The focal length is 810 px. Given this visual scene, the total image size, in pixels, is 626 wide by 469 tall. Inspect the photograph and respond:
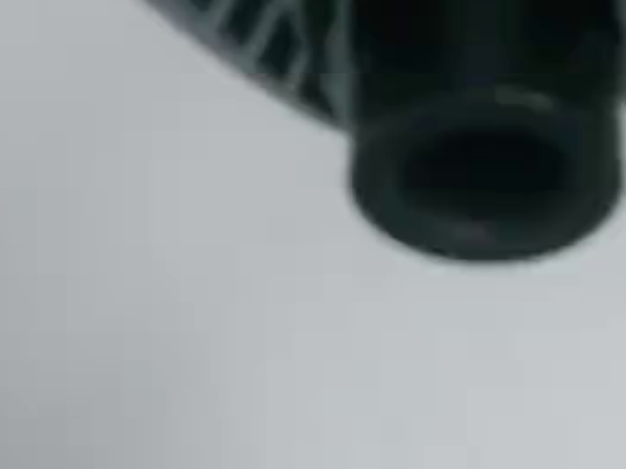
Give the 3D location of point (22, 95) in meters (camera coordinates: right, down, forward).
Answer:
(-0.088, -0.042, 0.259)

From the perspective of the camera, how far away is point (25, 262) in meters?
0.269

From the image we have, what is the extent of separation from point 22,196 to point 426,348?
5.53 inches

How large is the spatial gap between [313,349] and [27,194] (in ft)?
0.341

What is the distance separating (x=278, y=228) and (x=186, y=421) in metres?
0.073

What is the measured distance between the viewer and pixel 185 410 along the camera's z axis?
28.1cm

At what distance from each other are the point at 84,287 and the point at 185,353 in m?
0.039

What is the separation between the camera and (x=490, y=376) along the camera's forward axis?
0.285 metres

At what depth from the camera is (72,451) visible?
0.282 metres

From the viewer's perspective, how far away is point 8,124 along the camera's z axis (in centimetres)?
26.0

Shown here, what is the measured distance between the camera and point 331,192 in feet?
0.884

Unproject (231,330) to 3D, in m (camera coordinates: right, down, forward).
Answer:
(-0.027, 0.032, 0.277)

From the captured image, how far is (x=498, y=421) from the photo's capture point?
28.9cm

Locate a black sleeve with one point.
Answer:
(485, 174)

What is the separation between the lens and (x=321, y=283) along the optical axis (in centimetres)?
27.5
